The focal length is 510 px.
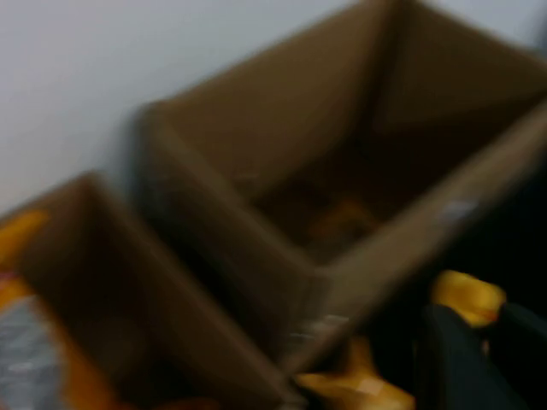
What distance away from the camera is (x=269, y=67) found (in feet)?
1.391

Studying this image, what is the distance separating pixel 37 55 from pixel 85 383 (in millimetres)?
208

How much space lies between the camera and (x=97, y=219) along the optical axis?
401 millimetres

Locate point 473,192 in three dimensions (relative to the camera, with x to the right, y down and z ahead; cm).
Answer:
(15.7, -1.5, 39.9)

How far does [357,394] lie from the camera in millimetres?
408

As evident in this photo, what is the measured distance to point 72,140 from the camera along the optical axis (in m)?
0.363

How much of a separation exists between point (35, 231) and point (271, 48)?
228mm

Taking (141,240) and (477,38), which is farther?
(477,38)

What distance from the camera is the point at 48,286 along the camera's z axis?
0.416 m

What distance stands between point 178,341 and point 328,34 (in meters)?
0.287

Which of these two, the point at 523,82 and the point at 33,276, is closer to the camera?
the point at 33,276

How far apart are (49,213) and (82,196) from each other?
1.01 inches

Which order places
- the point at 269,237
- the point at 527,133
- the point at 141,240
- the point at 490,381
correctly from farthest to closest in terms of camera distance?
the point at 527,133
the point at 141,240
the point at 269,237
the point at 490,381

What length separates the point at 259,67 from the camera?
0.415 meters

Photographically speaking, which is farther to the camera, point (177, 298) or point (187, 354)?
point (187, 354)

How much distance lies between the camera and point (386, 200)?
0.583 metres

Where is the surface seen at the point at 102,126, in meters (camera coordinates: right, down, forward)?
(-0.121, -0.061, 0.373)

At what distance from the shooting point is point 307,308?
32.8 centimetres

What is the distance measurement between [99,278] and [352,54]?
0.314 metres

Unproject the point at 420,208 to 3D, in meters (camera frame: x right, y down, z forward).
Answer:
(0.095, -0.002, 0.328)

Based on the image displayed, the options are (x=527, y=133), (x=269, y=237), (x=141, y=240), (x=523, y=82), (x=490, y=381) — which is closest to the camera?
(x=490, y=381)

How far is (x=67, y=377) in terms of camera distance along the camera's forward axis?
1.043 feet

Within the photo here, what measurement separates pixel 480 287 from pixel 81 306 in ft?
1.195
